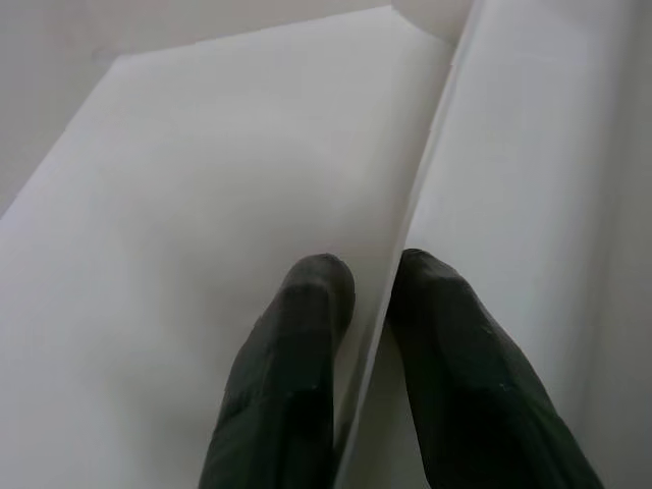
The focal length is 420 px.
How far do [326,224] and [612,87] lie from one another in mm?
101

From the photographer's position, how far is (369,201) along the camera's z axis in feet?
0.412

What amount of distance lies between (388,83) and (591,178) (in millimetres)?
74

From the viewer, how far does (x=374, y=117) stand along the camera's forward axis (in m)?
0.143

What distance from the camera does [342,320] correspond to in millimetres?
75

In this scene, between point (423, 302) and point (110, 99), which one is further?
point (110, 99)

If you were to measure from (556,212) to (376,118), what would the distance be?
0.065m

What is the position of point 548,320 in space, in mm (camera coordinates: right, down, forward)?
(52, 18, 96)

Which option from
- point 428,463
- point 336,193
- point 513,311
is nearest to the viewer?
point 428,463

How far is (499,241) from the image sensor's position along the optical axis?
0.109 meters

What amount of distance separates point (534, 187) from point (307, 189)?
0.223 ft

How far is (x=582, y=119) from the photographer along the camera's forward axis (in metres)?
0.126

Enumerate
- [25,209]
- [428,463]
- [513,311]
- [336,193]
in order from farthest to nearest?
[25,209] → [336,193] → [513,311] → [428,463]

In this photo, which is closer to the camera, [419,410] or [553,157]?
[419,410]

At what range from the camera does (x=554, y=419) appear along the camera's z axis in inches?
2.39

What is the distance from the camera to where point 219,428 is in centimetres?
6.3

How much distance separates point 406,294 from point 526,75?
102 mm

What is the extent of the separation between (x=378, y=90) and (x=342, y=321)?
0.102m

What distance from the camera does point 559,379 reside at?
0.088 meters

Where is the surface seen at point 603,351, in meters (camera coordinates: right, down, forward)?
(0.060, 0.024, 0.089)

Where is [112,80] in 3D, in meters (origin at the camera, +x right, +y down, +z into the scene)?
(-0.118, -0.088, 0.225)

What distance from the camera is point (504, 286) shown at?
0.337 ft

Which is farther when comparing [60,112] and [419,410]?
[60,112]
